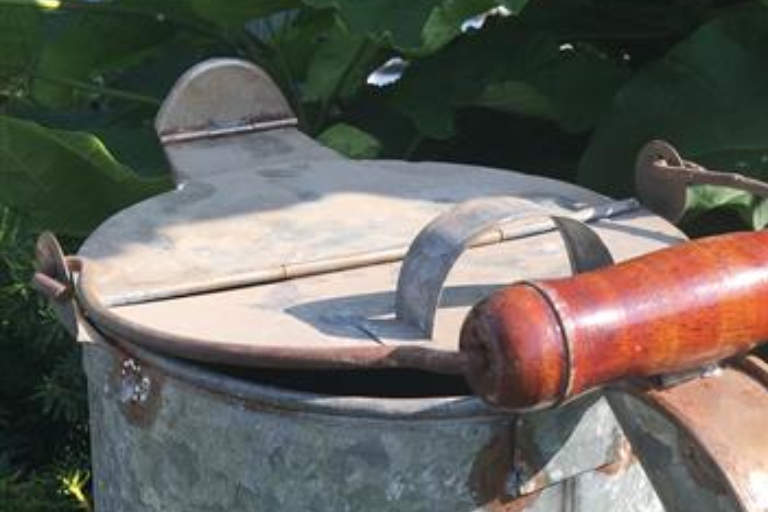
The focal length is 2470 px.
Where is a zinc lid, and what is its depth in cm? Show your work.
Location: (324, 239)
Opposite edges: (88, 239), (679, 239)
Apparent size = 679 - 88 = 591 px
Real size ≈ 18.8 cm
Depth = focal length × real size / apparent size = 2470 × 18.8 / 591 = 78.6 cm
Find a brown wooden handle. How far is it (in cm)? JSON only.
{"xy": [675, 307], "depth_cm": 66.1}
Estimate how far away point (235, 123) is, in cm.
91.0
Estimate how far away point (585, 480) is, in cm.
73.7
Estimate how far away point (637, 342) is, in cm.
65.6
